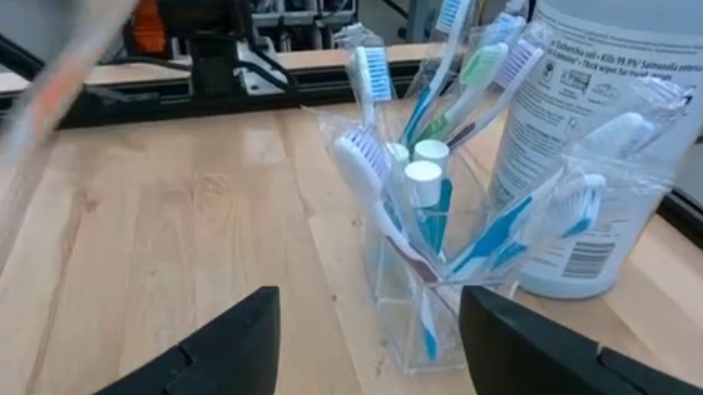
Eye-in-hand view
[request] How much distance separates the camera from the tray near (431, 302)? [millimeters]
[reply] 257 millimeters
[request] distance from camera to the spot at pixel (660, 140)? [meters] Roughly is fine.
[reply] 0.26 meters
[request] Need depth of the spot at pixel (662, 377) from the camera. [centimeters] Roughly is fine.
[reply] 7 centimeters
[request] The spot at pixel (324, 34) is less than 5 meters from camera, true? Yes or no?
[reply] Yes
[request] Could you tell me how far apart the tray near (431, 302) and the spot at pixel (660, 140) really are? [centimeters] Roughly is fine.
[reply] 15 centimeters
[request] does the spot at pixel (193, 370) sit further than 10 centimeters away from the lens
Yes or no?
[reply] No
